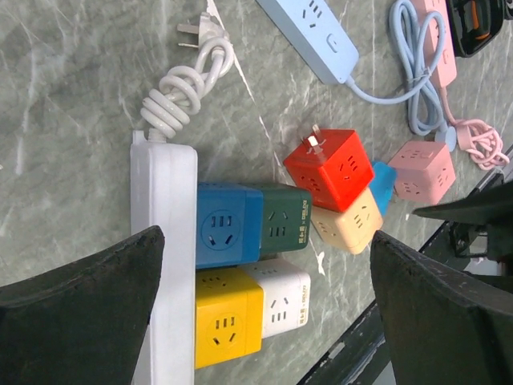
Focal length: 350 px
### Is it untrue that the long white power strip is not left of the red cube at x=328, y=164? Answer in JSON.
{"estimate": "yes"}

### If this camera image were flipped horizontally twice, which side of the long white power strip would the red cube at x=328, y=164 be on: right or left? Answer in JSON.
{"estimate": "right"}

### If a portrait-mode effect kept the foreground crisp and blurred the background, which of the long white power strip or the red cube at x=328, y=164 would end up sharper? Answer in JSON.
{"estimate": "the long white power strip"}

